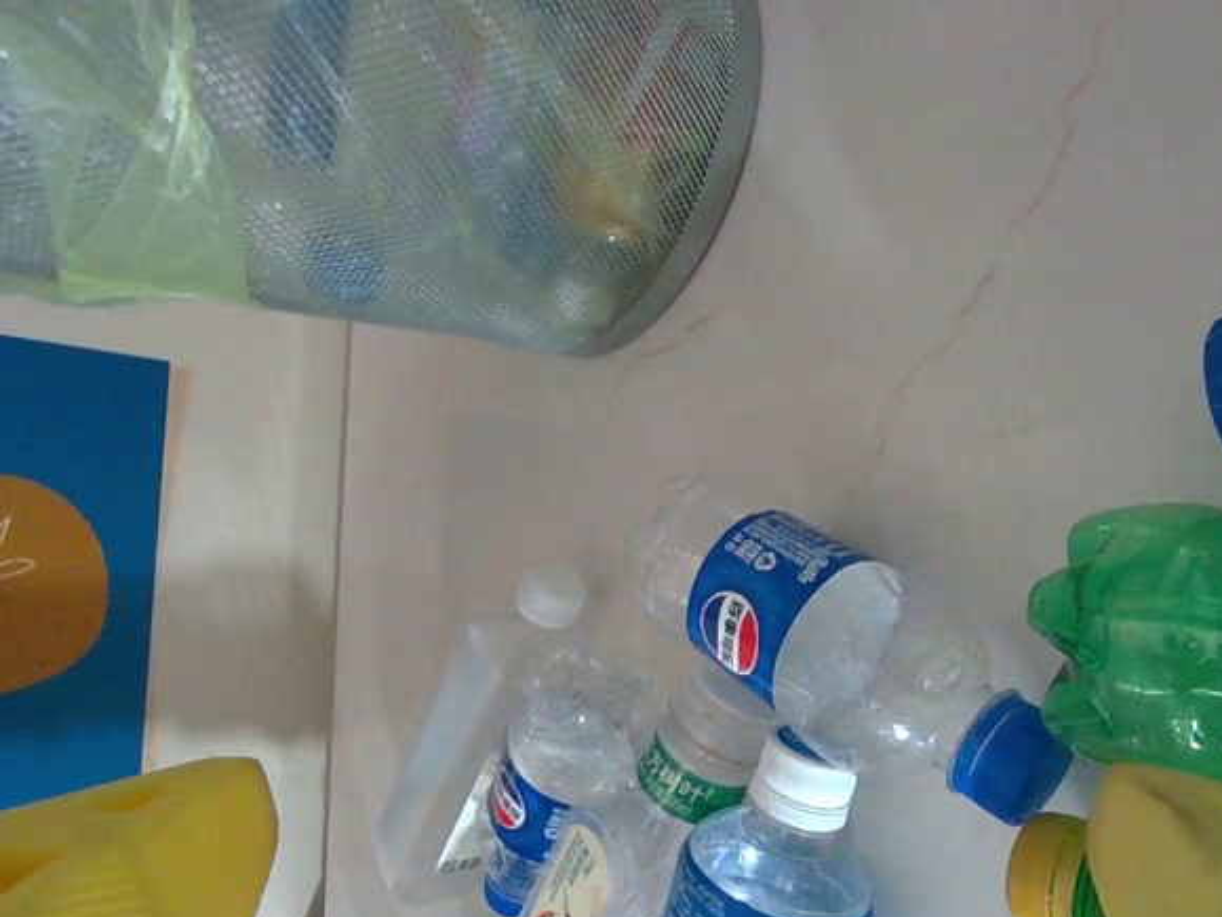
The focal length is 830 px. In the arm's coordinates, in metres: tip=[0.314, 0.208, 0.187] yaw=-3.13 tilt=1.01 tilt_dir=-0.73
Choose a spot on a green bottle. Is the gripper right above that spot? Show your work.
Green bottle: at (1195, 620)
Going straight down, the gripper lands at: (1119, 727)
Offset right in the picture ≈ 0.015 m
Offset up in the picture ≈ 0.022 m
Picture right, in the arm's axes = (cos(yaw), sin(yaw)) = (cos(-3.13), sin(-3.13)) = (-1.000, -0.012)
Picture up, in the arm's axes = (-sin(yaw), cos(yaw)) = (0.012, -1.000)
Move = offset right × picture right + offset up × picture up = 0.015 × (-1.000, -0.012) + 0.022 × (0.012, -1.000) = (-0.015, -0.022) m
Target = tip + move = (0.314, 0.208) + (-0.015, -0.022) = (0.299, 0.186) m
Length of the move = √((-0.015)² + (-0.022)²) = 0.027 m
Lined up (within 0.02 m)? 0.027 ≥ 0.02, so no
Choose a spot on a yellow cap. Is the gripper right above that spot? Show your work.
Yellow cap: at (1050, 844)
Going straight down, the gripper lands at: (1119, 727)
Offset right in the picture ≈ -0.022 m
Offset up in the picture ≈ -0.029 m
Picture right, in the arm's axes = (cos(yaw), sin(yaw)) = (cos(-3.13), sin(-3.13)) = (-1.000, -0.012)
Picture up, in the arm's axes = (-sin(yaw), cos(yaw)) = (0.012, -1.000)
Move = offset right × picture right + offset up × picture up = -0.022 × (-1.000, -0.012) + (-0.029) × (0.012, -1.000) = (0.022, 0.029) m
Target = tip + move = (0.314, 0.208) + (0.022, 0.029) = (0.336, 0.237) m
Length of the move = √(0.022² + 0.029²) = 0.036 m
Lined up (within 0.02 m)? 0.036 ≥ 0.02, so no
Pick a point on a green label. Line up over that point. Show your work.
Green label: at (681, 791)
Going straight down, the gripper lands at: (1119, 727)
Offset right in the picture ≈ -0.150 m
Offset up in the picture ≈ -0.035 m
Picture right, in the arm's axes = (cos(yaw), sin(yaw)) = (cos(-3.13), sin(-3.13)) = (-1.000, -0.012)
Picture up, in the arm's axes = (-sin(yaw), cos(yaw)) = (0.012, -1.000)
Move = offset right × picture right + offset up × picture up = -0.150 × (-1.000, -0.012) + (-0.035) × (0.012, -1.000) = (0.150, 0.037) m
Target = tip + move = (0.314, 0.208) + (0.150, 0.037) = (0.464, 0.245) m
Length of the move = √(0.150² + 0.037²) = 0.154 m
Lined up before moving (within 0.02 m)? 0.154 ≥ 0.02, so no
